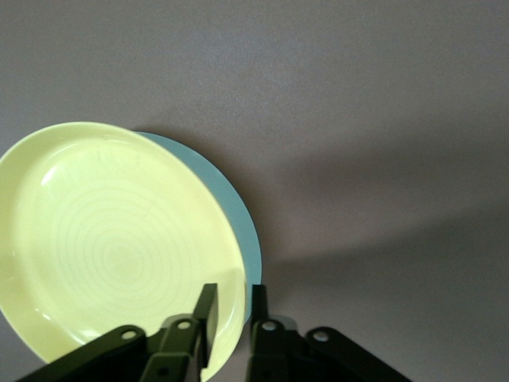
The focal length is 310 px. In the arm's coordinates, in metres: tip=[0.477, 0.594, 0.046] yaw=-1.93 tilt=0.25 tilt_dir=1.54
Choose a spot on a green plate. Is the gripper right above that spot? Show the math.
Green plate: pixel (238, 231)
Where the gripper would land: (254, 270)
Error right in the picture ≈ -0.009 m
Error up in the picture ≈ 0.028 m
Picture right, in the arm's axes = (cos(yaw), sin(yaw)) = (cos(-1.93), sin(-1.93)) = (-0.352, -0.936)
Picture up, in the arm's axes = (-sin(yaw), cos(yaw)) = (0.936, -0.352)
Move = error right · picture right + error up · picture up = -0.009 · (-0.352, -0.936) + 0.028 · (0.936, -0.352) = (0.029, -0.001) m
Target = tip + move = (0.477, 0.594) + (0.029, -0.001) = (0.506, 0.593) m
Length of the move = √(0.029² + (-0.001)²) = 0.029 m
Lined up (within 0.02 m)? 0.029 ≥ 0.02, so no
